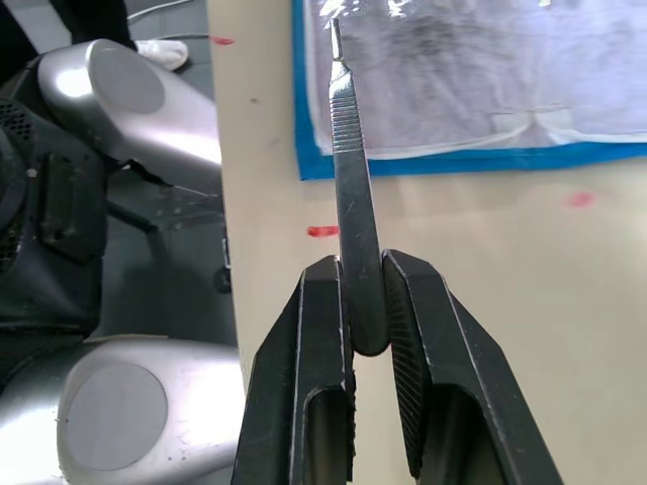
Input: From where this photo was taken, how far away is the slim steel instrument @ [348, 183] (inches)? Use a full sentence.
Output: The distance between the lens and the slim steel instrument @ [348, 183] is 4.3 inches.
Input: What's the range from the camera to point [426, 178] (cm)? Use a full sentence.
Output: Measured from the camera, point [426, 178] is 14.7 centimetres away.
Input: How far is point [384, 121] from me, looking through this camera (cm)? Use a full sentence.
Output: Looking through the camera, point [384, 121] is about 14.7 centimetres away.
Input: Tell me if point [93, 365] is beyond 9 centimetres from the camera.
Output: yep
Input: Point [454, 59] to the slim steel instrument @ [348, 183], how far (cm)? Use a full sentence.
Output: The actual distance between point [454, 59] and the slim steel instrument @ [348, 183] is close to 8.7 centimetres.
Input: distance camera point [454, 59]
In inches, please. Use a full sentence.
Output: The depth of point [454, 59] is 6.1 inches.
